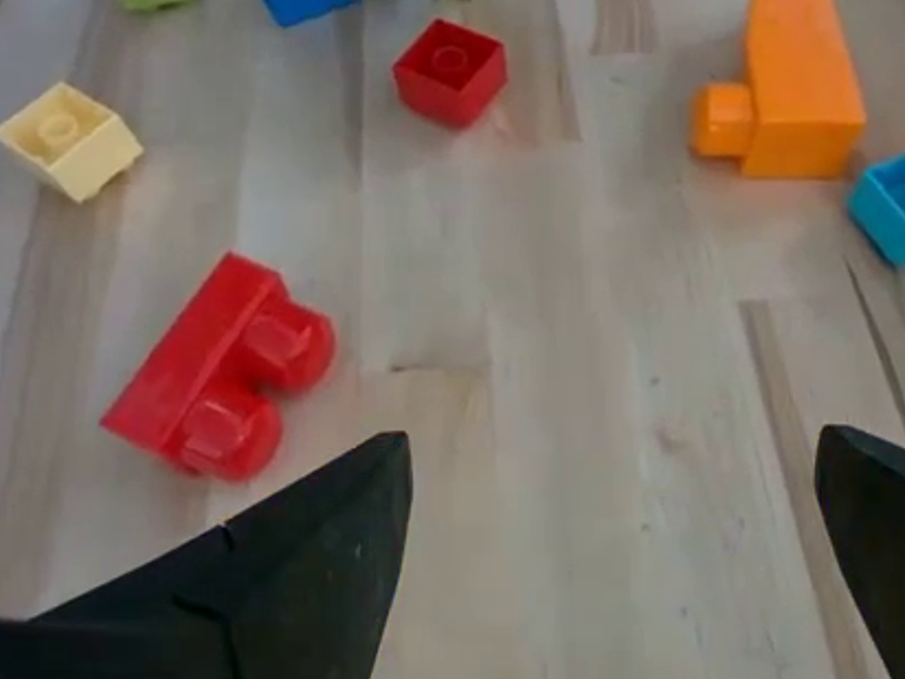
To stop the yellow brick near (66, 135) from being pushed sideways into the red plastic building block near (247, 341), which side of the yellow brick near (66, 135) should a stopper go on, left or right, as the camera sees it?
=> right
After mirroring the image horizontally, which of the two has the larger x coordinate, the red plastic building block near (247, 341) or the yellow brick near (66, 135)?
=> the yellow brick
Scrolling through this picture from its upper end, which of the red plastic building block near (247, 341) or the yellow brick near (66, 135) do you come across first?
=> the yellow brick
